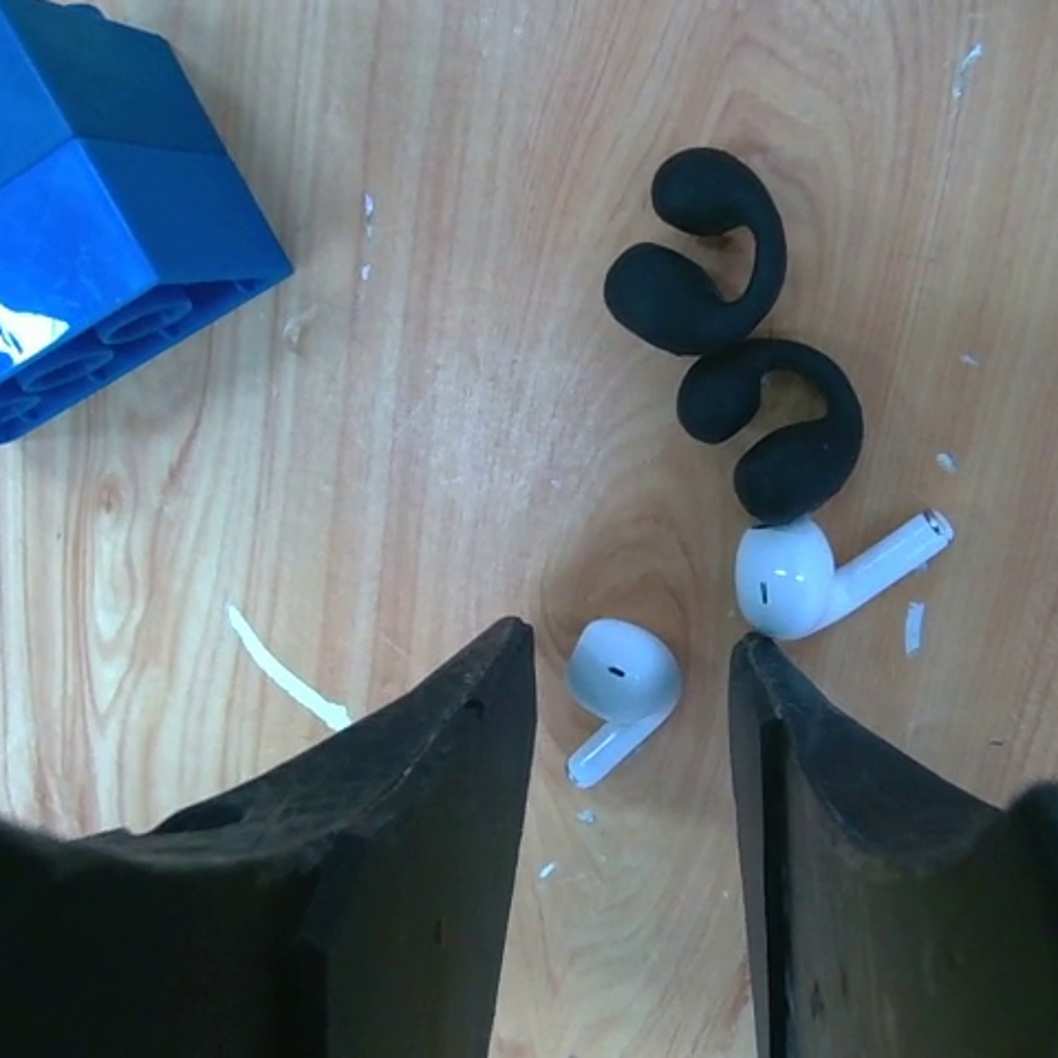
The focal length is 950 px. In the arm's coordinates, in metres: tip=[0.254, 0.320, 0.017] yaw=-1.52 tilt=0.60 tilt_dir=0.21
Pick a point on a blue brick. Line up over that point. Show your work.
Blue brick: at (1, 232)
Going straight down, the gripper lands at: (625, 637)
Gap right in the image ≈ -0.073 m
Gap up in the image ≈ 0.062 m
Image right, in the arm's axes = (cos(yaw), sin(yaw)) = (cos(-1.52), sin(-1.52)) = (0.051, -0.999)
Image up, in the arm's axes = (-sin(yaw), cos(yaw)) = (0.999, 0.051)
Move = gap right × image right + gap up × image up = -0.073 × (0.051, -0.999) + 0.062 × (0.999, 0.051) = (0.058, 0.076) m
New position = tip + move = (0.254, 0.320) + (0.058, 0.076) = (0.312, 0.396) m
Length of the move = √(0.058² + 0.076²) = 0.096 m
Lined up already (within 0.02 m)? 0.096 ≥ 0.02, so no
